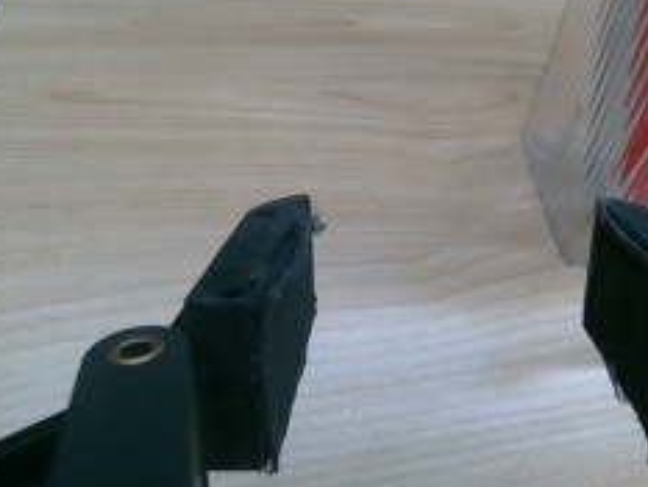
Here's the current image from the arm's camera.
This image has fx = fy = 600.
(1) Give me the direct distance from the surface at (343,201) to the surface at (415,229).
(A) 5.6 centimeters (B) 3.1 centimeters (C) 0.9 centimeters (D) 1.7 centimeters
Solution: B
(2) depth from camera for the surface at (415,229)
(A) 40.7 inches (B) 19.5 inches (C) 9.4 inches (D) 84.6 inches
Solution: C
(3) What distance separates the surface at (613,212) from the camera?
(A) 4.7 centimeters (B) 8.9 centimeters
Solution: B
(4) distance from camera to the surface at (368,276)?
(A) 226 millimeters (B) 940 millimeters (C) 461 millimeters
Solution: A
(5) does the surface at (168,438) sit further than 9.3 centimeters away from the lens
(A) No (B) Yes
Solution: A
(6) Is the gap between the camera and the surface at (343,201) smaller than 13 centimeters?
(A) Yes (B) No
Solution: B
